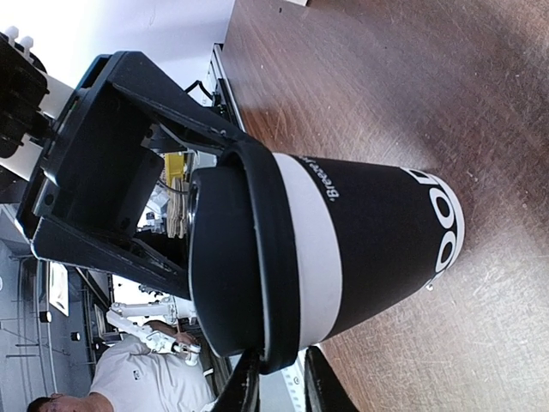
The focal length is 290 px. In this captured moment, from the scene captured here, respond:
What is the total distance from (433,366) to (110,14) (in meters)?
0.665

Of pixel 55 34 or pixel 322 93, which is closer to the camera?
pixel 322 93

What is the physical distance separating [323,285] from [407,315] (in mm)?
120

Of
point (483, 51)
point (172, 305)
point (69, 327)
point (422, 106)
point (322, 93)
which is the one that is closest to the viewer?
point (483, 51)

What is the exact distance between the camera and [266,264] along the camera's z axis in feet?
0.248

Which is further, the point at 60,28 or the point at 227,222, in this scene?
the point at 60,28

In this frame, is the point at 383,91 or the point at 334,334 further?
the point at 383,91

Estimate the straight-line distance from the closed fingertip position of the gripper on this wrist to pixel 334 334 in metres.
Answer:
0.020

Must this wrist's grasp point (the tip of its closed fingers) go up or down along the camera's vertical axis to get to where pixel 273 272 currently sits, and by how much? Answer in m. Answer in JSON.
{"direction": "up", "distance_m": 0.037}

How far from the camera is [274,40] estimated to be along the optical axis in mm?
301

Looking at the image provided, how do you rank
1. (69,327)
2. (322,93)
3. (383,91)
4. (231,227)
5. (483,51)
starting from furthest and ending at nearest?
(69,327)
(322,93)
(383,91)
(483,51)
(231,227)

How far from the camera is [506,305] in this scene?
104 mm

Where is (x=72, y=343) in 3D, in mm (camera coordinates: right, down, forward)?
(-3279, 2220, 3450)

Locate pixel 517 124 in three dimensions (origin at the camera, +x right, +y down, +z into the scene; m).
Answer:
(0.106, -0.035, 0.095)

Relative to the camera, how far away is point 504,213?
0.106 metres

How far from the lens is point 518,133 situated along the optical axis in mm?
96

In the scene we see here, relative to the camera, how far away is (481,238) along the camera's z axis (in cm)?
11.9

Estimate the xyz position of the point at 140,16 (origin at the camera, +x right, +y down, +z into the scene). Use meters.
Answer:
(-0.264, -0.356, 0.432)

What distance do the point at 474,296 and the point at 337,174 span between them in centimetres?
10.2

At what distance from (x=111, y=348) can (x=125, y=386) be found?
16.8 centimetres

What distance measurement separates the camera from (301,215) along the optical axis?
0.273 ft

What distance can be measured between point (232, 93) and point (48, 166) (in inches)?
15.43

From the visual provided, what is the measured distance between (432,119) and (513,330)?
0.118m

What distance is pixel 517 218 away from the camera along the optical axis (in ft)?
0.329

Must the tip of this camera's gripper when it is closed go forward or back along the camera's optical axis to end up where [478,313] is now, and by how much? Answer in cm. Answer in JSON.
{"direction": "forward", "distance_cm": 2.7}

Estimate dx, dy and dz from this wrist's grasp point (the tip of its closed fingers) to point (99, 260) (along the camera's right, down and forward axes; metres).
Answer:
(-0.071, -0.033, 0.005)

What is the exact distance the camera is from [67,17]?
14.29 inches
